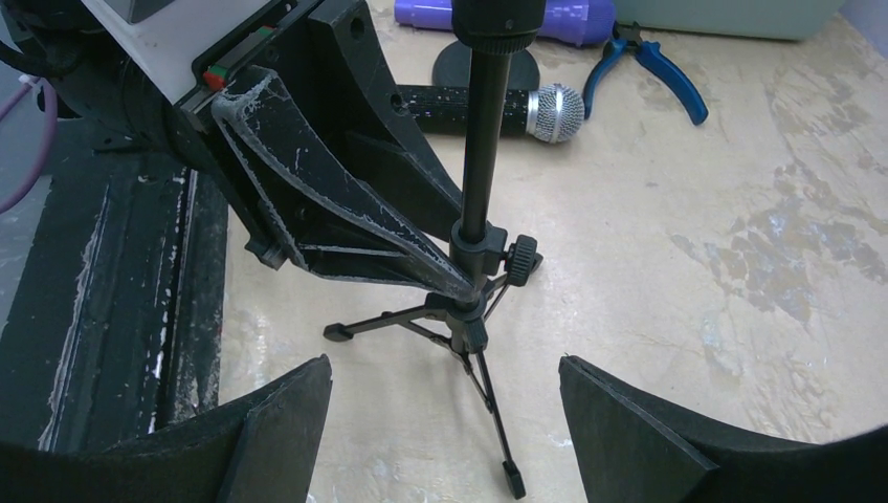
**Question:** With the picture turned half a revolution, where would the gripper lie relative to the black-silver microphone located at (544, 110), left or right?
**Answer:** right

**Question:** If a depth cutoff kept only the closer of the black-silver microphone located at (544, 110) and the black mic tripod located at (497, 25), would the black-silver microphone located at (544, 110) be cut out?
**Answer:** yes

